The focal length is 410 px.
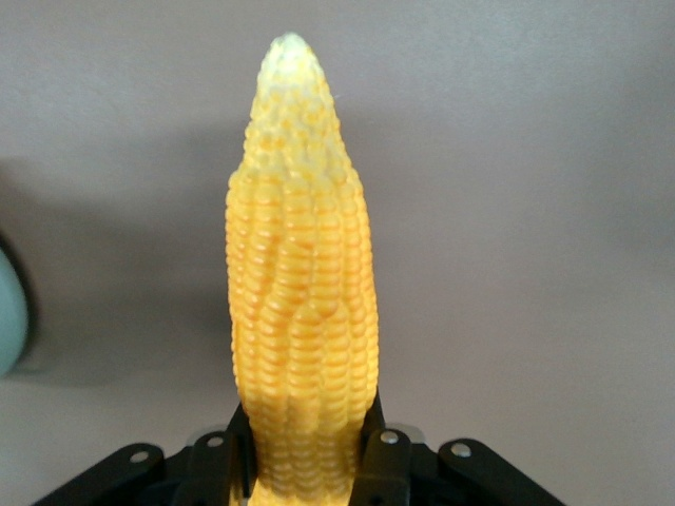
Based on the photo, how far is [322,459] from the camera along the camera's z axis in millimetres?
130

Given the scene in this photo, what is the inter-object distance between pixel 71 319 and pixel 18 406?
6.41 inches

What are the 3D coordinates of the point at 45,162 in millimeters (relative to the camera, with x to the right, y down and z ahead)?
(-267, -83, 367)

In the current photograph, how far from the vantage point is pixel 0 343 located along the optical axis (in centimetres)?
39.9

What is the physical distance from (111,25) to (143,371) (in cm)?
33.6

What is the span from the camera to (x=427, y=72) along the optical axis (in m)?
0.305

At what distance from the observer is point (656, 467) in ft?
1.365

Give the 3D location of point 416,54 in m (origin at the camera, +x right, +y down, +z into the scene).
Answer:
(0.056, -0.149, 0.302)

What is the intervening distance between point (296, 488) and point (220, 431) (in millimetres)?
36

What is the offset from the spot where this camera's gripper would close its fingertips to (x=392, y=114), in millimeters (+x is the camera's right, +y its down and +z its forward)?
(52, -170, 155)

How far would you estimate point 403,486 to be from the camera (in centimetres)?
8.9

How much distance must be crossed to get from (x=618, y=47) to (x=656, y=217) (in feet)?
0.446

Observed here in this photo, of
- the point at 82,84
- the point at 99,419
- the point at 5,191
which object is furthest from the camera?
the point at 99,419

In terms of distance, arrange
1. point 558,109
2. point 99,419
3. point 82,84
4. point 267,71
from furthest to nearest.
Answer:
point 99,419
point 82,84
point 558,109
point 267,71

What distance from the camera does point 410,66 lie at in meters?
0.305

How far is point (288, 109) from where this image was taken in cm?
11.3

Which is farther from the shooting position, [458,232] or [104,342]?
[104,342]

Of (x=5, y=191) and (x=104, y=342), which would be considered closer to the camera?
(x=5, y=191)

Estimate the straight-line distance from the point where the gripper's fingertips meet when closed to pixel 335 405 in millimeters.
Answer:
42

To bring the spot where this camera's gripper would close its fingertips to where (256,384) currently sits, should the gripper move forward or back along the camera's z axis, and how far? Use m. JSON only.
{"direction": "back", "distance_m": 0.035}

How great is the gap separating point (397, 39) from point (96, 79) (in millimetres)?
246

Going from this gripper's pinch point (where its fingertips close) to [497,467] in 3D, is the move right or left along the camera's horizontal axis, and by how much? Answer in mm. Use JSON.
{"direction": "right", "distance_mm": 50}

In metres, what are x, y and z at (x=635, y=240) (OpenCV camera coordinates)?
(0.244, -0.011, 0.334)

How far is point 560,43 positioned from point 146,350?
0.468 meters

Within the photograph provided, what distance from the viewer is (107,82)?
0.335 meters

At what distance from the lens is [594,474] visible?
0.427 m

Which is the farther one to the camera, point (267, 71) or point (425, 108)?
point (425, 108)
